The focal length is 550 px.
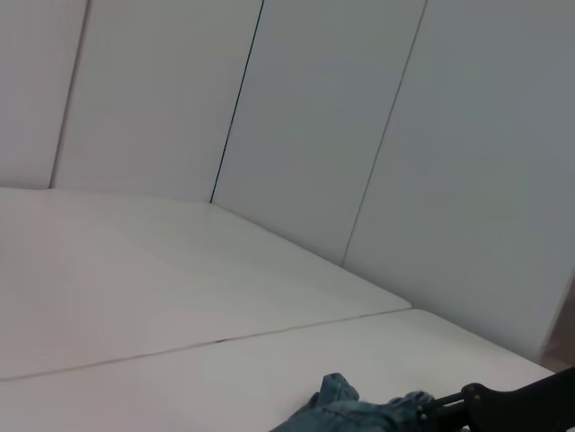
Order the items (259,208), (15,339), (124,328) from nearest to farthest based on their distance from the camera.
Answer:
(15,339)
(124,328)
(259,208)

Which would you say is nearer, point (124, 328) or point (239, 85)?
point (124, 328)

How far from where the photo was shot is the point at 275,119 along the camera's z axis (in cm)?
122.0

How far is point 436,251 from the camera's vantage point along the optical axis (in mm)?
987

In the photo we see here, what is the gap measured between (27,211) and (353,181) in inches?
23.38

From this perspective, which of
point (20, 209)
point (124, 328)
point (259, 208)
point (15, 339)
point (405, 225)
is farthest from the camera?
point (259, 208)

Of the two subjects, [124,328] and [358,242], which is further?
[358,242]

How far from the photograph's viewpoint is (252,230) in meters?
1.18

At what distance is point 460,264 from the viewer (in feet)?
3.15

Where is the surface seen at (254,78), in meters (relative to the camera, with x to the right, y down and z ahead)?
(-0.061, -0.321, 1.254)

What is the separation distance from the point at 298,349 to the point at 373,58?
25.80 inches

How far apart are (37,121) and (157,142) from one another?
0.841 feet

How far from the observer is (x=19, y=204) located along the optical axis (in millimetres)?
889

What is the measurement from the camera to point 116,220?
95.8 centimetres

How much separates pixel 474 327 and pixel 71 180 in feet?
2.56

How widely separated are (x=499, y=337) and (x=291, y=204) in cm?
49.5

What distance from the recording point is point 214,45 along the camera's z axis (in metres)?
1.18

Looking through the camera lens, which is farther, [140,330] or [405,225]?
[405,225]

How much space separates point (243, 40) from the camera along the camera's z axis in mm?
1228

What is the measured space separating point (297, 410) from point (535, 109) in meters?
0.66

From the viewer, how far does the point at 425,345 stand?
0.79 meters

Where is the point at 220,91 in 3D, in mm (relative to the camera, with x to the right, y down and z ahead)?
(-136, -287, 1231)

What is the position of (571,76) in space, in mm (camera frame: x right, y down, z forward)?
(453, -223, 863)
